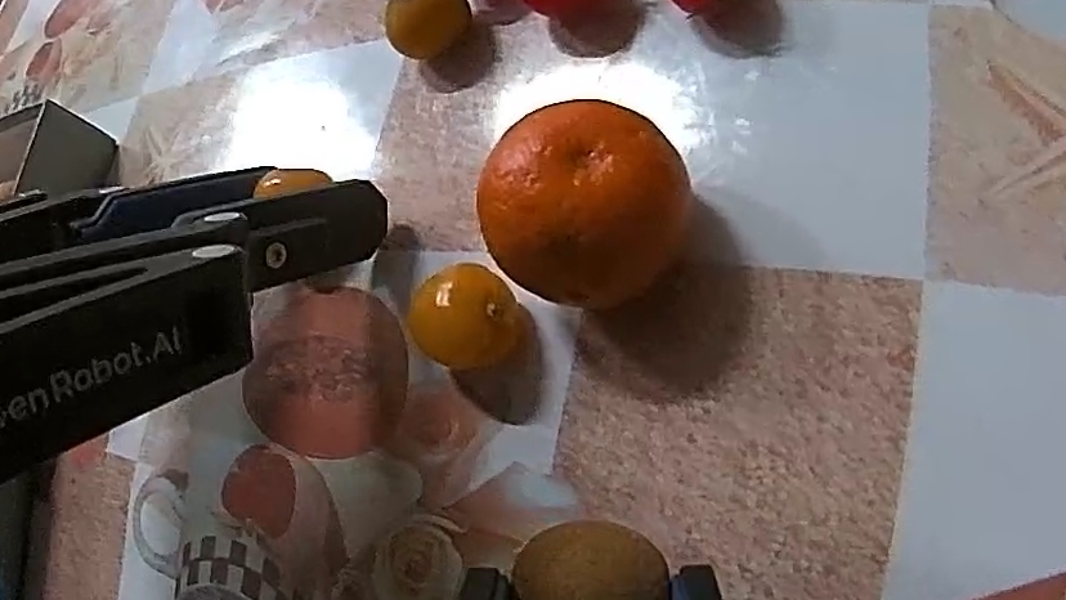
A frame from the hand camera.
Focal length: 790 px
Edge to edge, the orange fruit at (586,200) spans 1.5 inches.
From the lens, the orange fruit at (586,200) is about 5.1 inches away.
